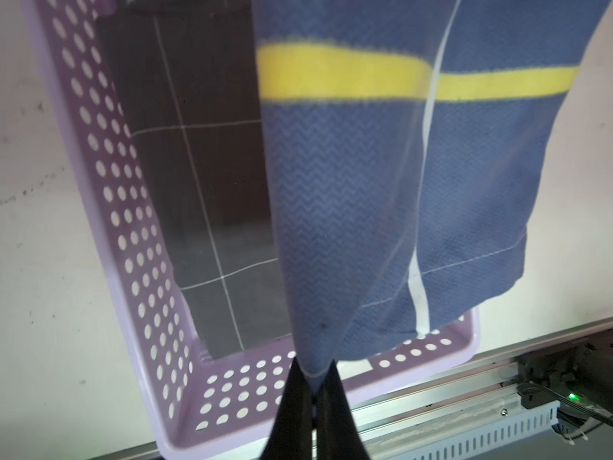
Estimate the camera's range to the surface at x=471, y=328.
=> 21.2 centimetres or so.
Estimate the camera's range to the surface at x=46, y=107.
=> 20.6 centimetres or so.
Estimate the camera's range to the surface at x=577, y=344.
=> 33.6 centimetres or so.
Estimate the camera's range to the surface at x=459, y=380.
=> 32.0 centimetres or so.
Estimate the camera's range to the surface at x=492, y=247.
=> 12.8 centimetres or so.
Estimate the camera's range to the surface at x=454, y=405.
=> 32.2 centimetres or so.
